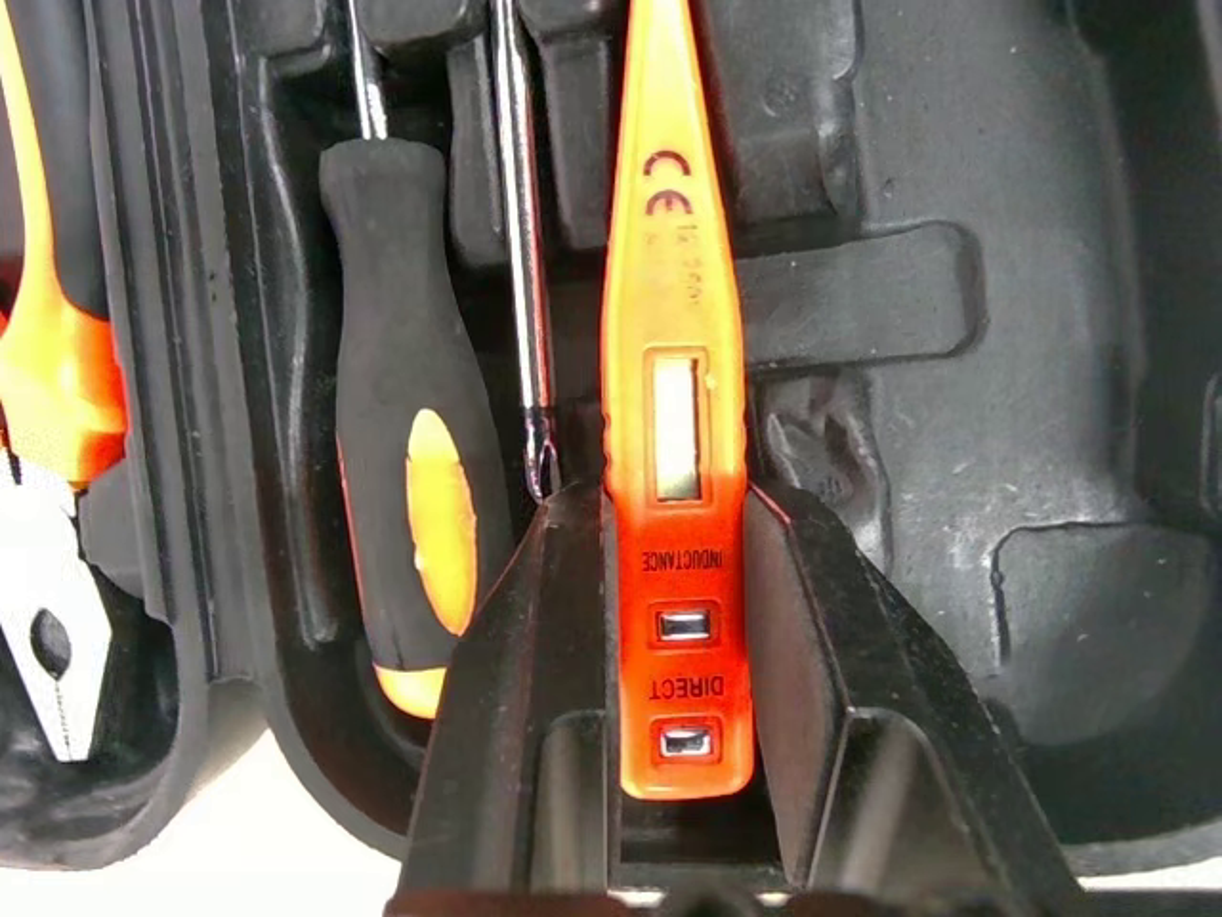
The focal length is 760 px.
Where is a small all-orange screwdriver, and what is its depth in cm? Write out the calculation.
Pixel: (671, 325)
Edge pixels: (603, 402), (746, 398)
Apparent size = sqrt((746 - 603)^2 + (402 - 398)^2) = 143 px
True size ≈ 1.8 cm
Depth = focal length * true size / apparent size = 760 * 1.8 / 143 = 9.6 cm
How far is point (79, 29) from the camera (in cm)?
10.6
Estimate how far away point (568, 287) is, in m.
0.114
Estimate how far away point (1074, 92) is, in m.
0.103
